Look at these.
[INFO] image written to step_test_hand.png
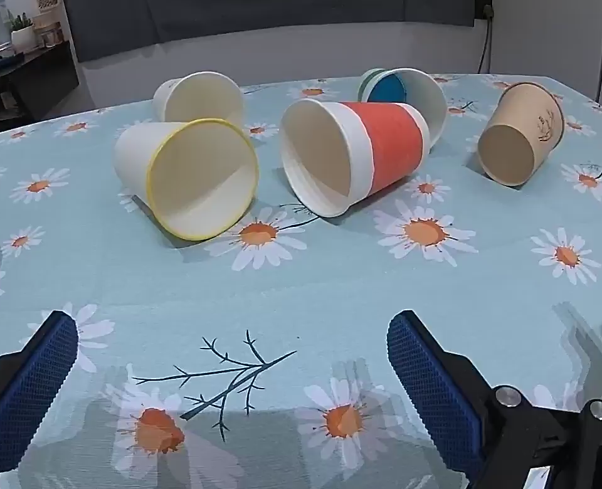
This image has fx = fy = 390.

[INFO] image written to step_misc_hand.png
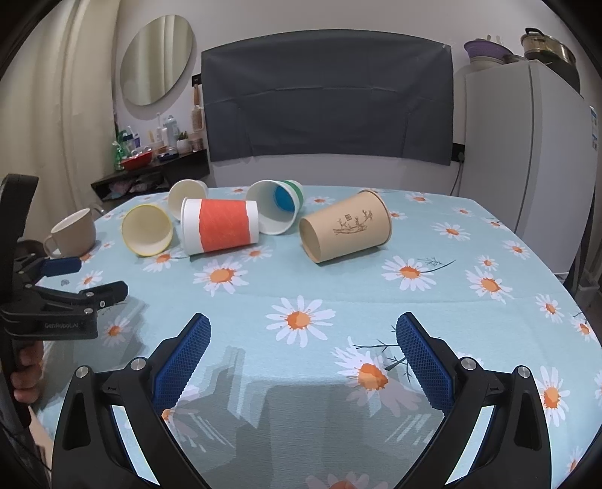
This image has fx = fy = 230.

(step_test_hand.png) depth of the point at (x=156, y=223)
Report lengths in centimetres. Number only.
24.9
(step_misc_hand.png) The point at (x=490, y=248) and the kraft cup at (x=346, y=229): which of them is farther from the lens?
point at (x=490, y=248)
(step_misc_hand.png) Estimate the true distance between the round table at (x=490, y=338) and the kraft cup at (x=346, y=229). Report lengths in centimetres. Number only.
17.7
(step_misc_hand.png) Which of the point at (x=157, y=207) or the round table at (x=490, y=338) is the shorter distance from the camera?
round table at (x=490, y=338)
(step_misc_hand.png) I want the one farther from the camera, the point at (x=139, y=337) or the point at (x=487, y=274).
point at (x=487, y=274)
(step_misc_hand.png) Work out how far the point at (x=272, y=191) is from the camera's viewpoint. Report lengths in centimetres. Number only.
33.9
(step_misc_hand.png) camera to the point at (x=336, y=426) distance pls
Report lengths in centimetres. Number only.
10.6
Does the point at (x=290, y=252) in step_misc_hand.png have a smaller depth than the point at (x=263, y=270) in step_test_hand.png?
no
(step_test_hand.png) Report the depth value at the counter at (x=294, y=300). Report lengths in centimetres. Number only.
19.7
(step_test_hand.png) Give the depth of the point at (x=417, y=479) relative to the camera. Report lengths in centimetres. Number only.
12.3
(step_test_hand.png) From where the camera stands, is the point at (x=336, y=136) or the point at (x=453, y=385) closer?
point at (x=453, y=385)
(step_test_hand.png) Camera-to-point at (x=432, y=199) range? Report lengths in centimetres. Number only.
26.5
